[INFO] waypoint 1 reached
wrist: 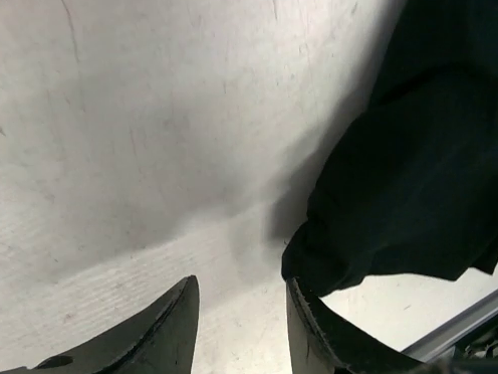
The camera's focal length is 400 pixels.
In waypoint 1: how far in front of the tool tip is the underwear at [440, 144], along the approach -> That'd be 57 mm.
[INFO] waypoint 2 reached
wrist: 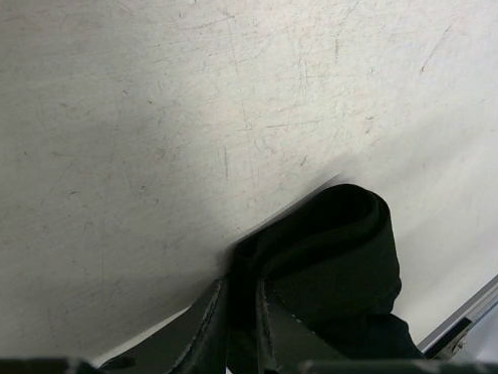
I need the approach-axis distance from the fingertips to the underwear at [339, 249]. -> Around 15 mm to go.
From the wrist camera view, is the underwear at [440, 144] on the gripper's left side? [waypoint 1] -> No.
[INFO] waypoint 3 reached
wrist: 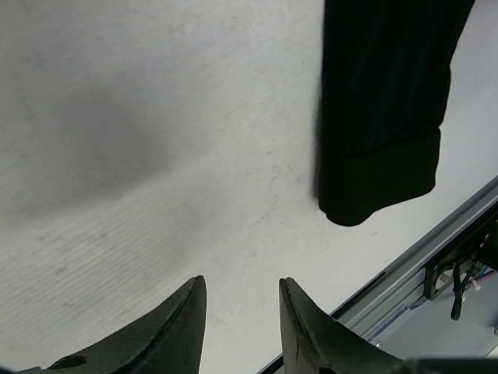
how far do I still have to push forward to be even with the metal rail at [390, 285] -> Still 131 mm.
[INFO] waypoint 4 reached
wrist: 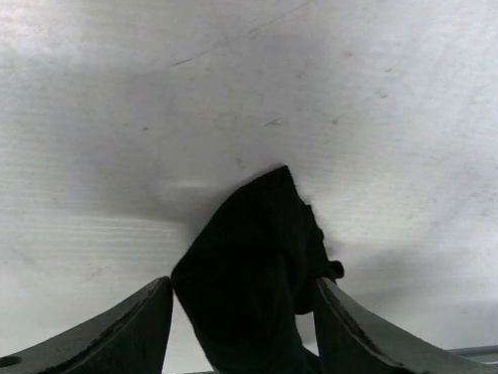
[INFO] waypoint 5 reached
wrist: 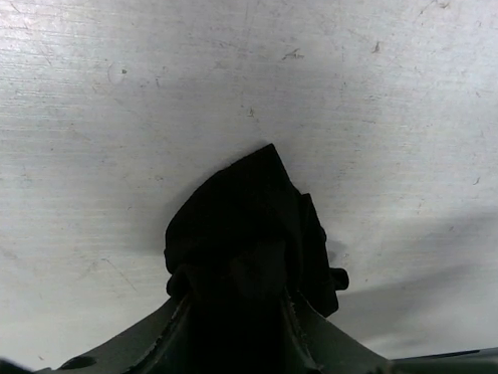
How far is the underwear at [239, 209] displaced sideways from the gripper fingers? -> Something like 1 mm left.
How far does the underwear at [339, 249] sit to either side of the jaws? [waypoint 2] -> Probably 38 mm right.
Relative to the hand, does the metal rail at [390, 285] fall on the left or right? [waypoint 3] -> The answer is right.
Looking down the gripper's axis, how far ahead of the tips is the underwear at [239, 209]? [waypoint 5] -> Estimated 10 mm.
